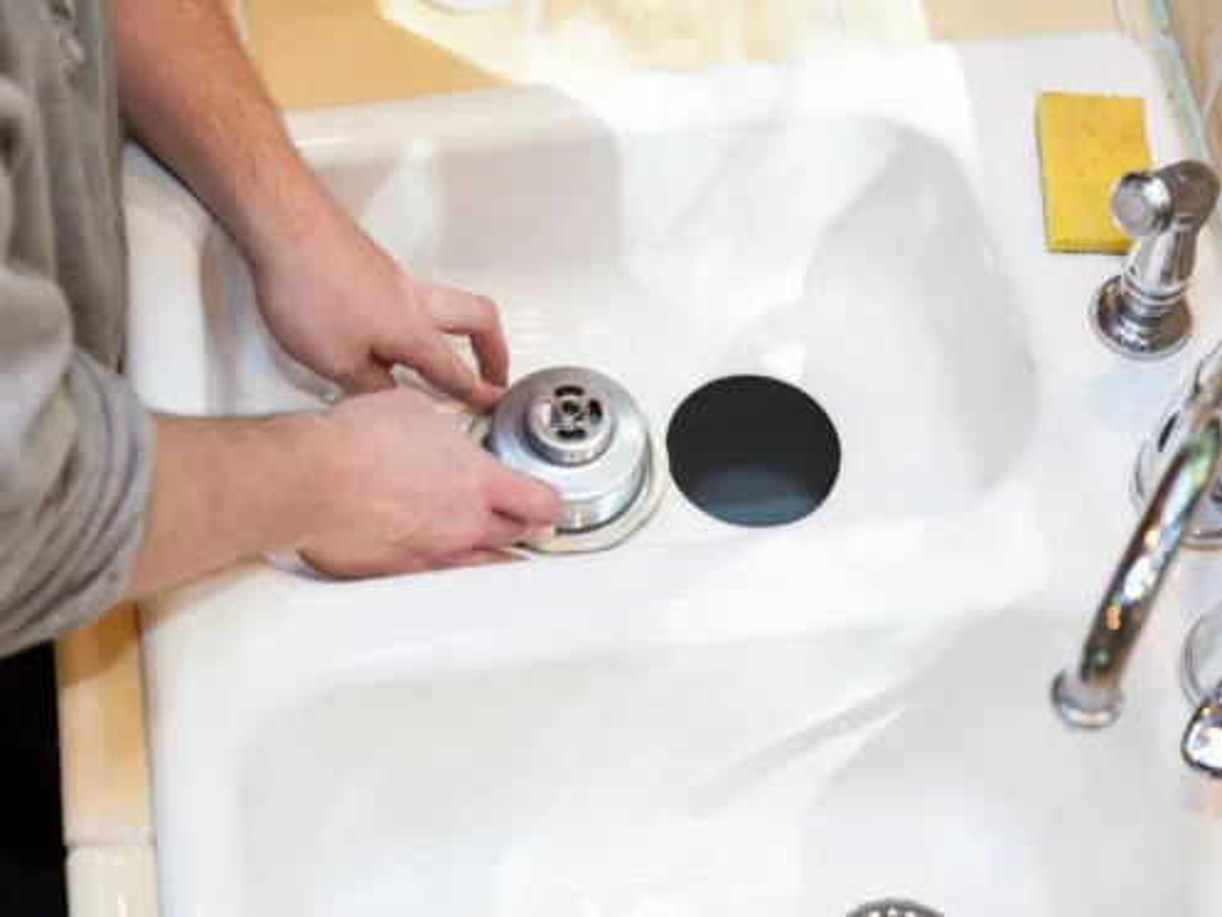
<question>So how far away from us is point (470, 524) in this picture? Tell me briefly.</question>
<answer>The camera depth at point (470, 524) is 127 cm.</answer>
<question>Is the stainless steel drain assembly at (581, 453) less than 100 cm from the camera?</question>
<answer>nope</answer>
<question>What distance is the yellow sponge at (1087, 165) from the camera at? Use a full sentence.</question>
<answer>By my estimate, the yellow sponge at (1087, 165) is 133 cm from the camera.</answer>
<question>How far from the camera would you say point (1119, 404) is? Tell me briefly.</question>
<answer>The camera sees point (1119, 404) at a depth of 127 cm.</answer>
